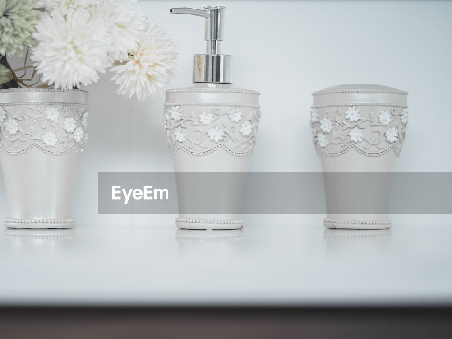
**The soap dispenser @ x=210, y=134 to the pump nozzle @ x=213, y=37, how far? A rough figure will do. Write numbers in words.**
nine centimetres

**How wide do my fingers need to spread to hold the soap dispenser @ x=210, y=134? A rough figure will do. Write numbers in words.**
seven centimetres

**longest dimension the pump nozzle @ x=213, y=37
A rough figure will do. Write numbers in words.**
six centimetres

